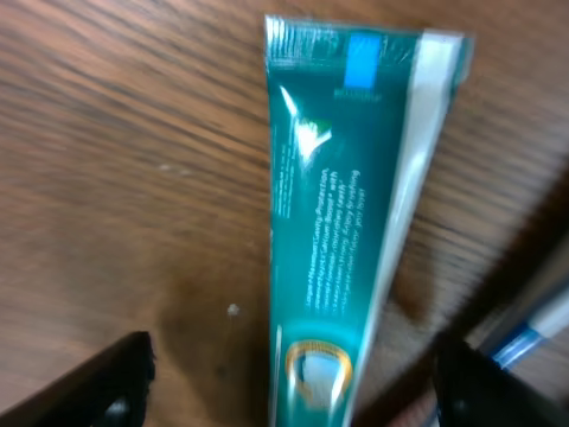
camera to point 452,161 distance pls
A: 140 millimeters
B: 236 millimeters
C: 398 millimeters
D: 83 millimeters
D
what is distance of point 254,345 to the camera
A: 421 millimeters
B: 111 millimeters
C: 216 millimeters
B
is the camera less than 300 millimeters away from point 204,313
A: Yes
B: No
A
Which is at less depth: point 30,382 or point 334,90?
A: point 334,90
B: point 30,382
A
How far is point 227,165 from where the picture was taken?
A: 87 millimeters
B: 164 millimeters
A
How far away does point 317,160 sit from the point where this was shot?
A: 154 millimeters
B: 73 millimeters
B
what is distance between point 317,160 and point 254,345
A: 91 millimeters
B: 63 millimeters
B
How far apart are point 204,313 and point 334,90 in real space, point to point?
A: 675 millimeters
B: 149 millimeters
C: 70 millimeters
D: 317 millimeters
C
